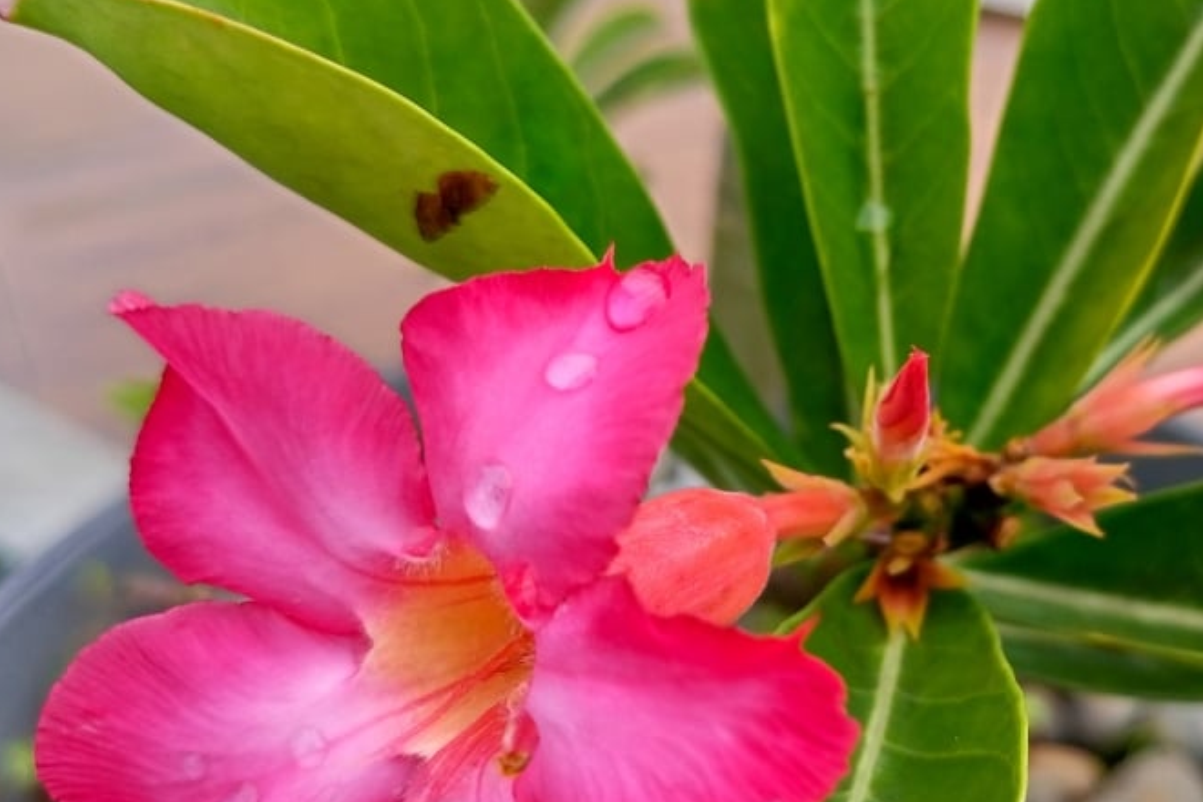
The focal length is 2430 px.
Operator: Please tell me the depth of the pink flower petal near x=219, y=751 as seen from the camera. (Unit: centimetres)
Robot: Approximately 19.3 centimetres.
